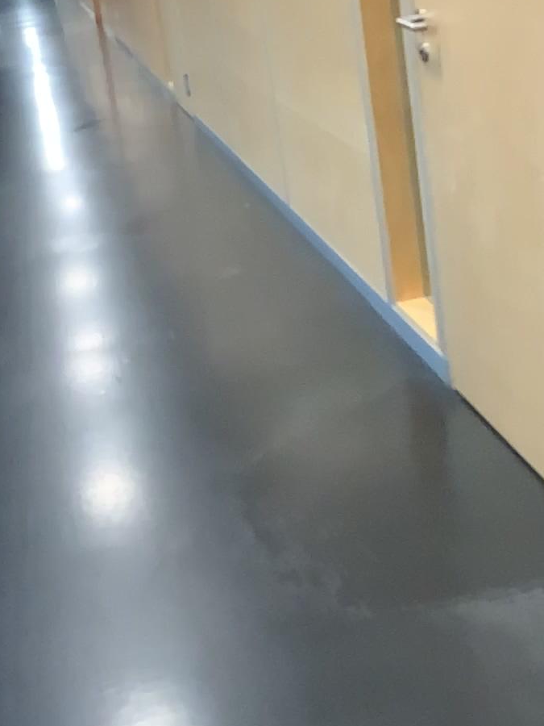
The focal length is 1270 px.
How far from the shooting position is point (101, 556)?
2.95m

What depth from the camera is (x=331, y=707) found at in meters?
2.30

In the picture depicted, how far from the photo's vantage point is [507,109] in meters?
2.67

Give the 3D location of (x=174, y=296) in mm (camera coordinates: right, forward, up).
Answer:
(-357, 4700, 246)

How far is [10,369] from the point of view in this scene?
4.21 meters

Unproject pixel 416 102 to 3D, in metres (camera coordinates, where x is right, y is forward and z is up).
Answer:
(0.39, 3.39, 0.70)

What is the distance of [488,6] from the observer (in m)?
2.63

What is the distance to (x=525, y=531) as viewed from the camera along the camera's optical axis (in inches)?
109

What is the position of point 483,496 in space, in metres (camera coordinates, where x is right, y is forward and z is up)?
(0.48, 2.94, -0.30)

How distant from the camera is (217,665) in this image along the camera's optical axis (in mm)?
2474

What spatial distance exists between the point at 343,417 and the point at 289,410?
17cm

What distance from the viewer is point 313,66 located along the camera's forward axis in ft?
14.3

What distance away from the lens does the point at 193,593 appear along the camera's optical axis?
2740 millimetres
